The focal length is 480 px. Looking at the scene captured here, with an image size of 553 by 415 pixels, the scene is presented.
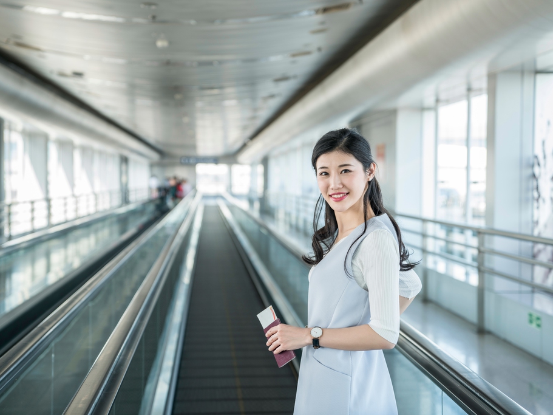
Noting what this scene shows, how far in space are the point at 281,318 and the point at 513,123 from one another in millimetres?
4593

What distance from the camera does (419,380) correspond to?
6.65 ft

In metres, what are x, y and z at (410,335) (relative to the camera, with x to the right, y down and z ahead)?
(0.59, 0.57, 2.13)

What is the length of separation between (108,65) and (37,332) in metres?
8.32

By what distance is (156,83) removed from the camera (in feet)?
37.8

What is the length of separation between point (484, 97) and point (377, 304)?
8707 millimetres

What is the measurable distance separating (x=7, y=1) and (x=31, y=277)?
11.9 ft

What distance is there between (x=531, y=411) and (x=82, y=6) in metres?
6.44

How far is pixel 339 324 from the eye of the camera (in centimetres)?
141

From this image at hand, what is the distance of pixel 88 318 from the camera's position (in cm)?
396

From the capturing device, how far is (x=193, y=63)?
9.48 metres

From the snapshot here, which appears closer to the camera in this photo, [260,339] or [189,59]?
[260,339]

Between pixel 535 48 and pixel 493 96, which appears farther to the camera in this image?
pixel 493 96

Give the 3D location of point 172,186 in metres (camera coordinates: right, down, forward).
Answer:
(-6.05, -1.23, 28.19)

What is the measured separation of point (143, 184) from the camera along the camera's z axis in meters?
49.3

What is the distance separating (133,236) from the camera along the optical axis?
13.3 meters

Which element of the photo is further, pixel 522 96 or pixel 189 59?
pixel 189 59

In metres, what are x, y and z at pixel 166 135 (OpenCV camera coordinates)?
(-5.77, -3.78, 25.43)

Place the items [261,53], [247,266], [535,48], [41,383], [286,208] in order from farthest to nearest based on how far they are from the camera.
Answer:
[286,208]
[247,266]
[261,53]
[535,48]
[41,383]

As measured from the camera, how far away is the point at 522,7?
12.8ft

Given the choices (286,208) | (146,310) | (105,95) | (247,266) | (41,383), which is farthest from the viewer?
(286,208)

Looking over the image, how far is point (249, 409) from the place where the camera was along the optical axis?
14.5ft

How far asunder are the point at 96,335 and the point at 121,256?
1.45 meters
